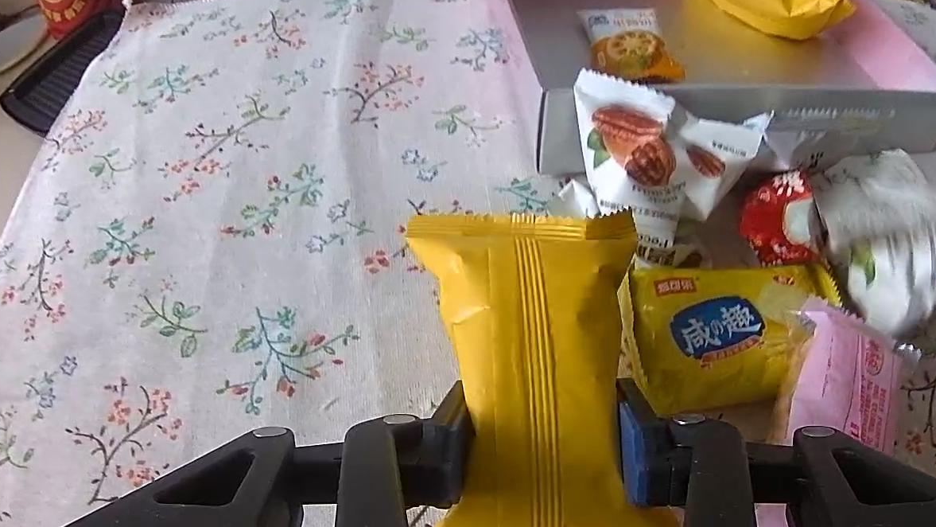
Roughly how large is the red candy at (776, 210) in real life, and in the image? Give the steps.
True span ~ 3.4 cm
Edges: (770, 178), (788, 264)
Span in pixels = sqrt((788 - 770)**2 + (264 - 178)**2) = 88 px
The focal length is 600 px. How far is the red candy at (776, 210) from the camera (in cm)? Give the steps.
Distance from the camera = focal length * true span / span in pixels = 600 * 3.4 / 88 = 23.2 cm
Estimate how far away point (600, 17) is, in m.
0.336
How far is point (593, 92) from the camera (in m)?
0.226
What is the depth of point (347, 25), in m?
0.348
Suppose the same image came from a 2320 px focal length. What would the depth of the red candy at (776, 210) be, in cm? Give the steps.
Distance from the camera = focal length * true span / span in pixels = 2320 * 3.4 / 88 = 89.6 cm
